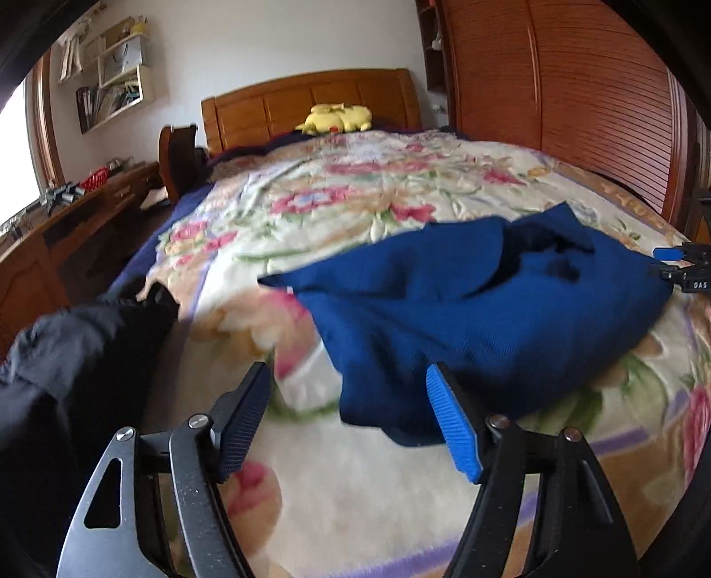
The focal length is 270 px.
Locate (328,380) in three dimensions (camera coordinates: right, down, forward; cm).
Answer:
(-1.6, 6.8, 22.0)

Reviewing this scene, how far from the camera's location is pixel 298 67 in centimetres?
128.6

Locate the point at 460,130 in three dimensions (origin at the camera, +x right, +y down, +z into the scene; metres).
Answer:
(0.694, -1.032, 1.354)

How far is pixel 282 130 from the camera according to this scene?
1434 mm

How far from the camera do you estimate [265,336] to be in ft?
0.872

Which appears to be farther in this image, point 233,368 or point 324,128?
point 324,128

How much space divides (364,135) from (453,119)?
1.979ft

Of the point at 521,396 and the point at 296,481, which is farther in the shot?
the point at 296,481

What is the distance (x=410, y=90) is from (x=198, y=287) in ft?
6.205

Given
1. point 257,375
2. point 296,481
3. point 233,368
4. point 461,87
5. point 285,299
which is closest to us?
point 257,375

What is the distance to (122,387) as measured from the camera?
156 mm

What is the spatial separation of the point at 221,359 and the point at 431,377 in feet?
0.702

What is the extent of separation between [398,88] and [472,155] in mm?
1068

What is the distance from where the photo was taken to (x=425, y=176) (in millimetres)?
657

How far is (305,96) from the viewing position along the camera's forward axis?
136.0cm

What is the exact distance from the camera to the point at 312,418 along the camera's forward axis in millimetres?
192

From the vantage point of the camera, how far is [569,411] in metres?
0.139
